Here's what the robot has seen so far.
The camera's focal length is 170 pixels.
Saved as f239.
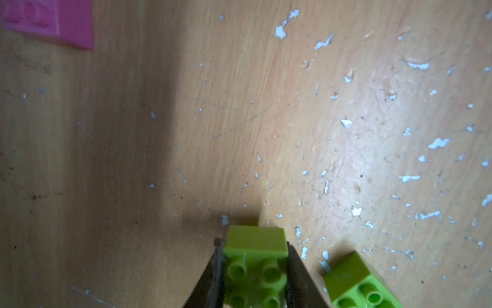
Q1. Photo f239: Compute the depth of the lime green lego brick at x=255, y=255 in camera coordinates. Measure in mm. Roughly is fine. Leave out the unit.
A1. 79

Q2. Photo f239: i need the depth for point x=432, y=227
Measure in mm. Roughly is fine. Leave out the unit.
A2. 114

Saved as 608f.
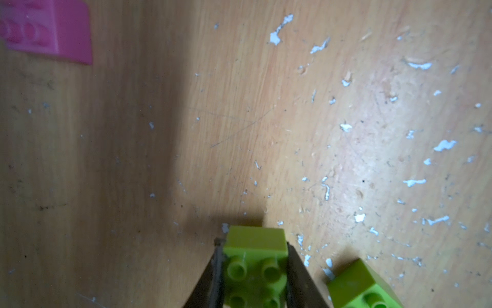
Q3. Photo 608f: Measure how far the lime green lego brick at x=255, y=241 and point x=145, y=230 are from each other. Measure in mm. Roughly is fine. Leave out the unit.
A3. 90

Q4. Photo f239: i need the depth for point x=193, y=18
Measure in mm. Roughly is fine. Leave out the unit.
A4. 97

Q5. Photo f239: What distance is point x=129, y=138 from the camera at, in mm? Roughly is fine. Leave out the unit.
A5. 113

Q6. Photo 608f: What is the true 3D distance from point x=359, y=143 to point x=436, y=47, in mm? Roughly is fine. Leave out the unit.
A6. 58

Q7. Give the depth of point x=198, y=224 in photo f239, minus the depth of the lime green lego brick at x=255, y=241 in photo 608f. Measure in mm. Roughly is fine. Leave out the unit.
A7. 38

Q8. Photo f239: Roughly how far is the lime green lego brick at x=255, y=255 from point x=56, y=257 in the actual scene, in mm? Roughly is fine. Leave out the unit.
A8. 169

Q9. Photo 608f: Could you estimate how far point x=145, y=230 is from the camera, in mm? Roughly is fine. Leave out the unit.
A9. 126

